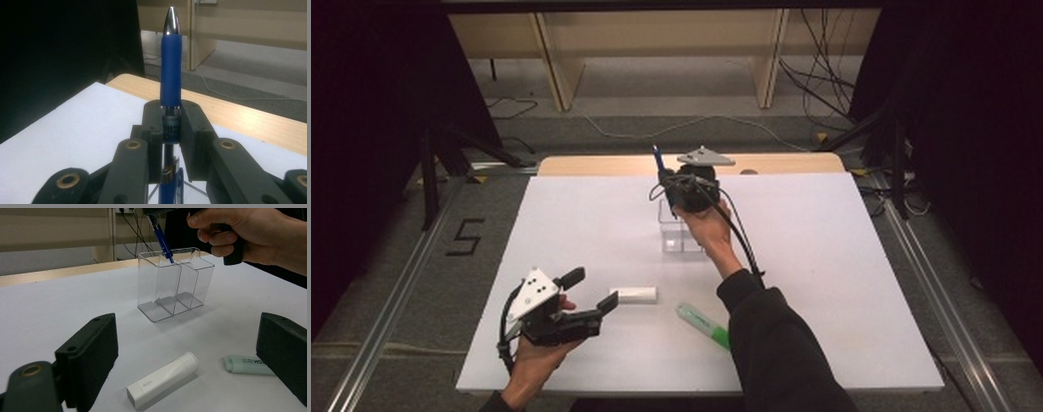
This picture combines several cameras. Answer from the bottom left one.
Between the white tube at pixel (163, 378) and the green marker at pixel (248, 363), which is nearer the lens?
The white tube is nearer the lens.

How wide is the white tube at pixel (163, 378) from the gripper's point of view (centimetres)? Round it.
2cm wide.

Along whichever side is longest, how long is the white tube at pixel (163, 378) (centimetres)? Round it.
Around 9cm long.

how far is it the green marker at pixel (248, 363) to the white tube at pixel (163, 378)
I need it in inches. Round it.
Around 5in, point to point.

